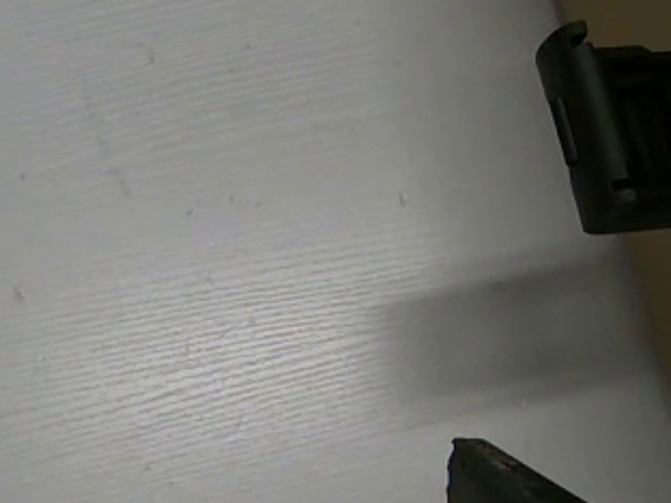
[INFO] the spot at pixel <480, 501> vs the spot at pixel <373, 403> nearer: the spot at pixel <480, 501>
[INFO] depth to the spot at pixel <594, 95>: 22.2 cm
[INFO] depth at the spot at pixel <263, 151>: 37.1 cm
[INFO] range the spot at pixel <263, 151> to the spot at pixel <239, 222>: 3.4 cm
[INFO] camera range to the spot at pixel <37, 385>: 32.8 cm
[INFO] the spot at pixel <37, 385> / the spot at pixel <480, 501> distance: 24.5 cm
[INFO] true distance the spot at pixel <388, 192> to the spot at pixel <594, 95>: 15.5 cm
